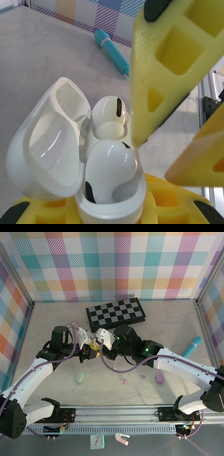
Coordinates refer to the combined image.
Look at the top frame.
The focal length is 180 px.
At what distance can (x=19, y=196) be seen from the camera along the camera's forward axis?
0.269 meters

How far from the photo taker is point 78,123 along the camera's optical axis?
67 millimetres

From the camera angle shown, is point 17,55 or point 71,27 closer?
point 17,55

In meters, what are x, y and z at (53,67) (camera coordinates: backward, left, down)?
(-0.490, 0.158, -0.120)

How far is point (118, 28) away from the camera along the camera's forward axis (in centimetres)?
72.7

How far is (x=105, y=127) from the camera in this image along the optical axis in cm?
7.2

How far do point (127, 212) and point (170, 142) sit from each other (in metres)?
0.389

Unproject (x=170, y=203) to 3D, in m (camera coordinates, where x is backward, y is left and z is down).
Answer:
(-0.065, -0.021, 0.032)

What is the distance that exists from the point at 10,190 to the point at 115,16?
2.199 ft

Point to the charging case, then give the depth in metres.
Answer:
(47, 154), 0.049 metres

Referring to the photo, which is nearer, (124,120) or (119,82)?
(124,120)

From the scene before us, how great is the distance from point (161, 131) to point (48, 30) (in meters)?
0.497

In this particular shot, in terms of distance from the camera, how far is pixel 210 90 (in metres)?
0.616

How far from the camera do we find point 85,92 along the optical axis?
455 millimetres

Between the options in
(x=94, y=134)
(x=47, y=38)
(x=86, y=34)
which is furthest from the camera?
(x=86, y=34)

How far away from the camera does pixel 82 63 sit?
538mm

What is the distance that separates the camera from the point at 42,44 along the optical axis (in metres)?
0.553

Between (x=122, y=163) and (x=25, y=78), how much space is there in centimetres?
44.9
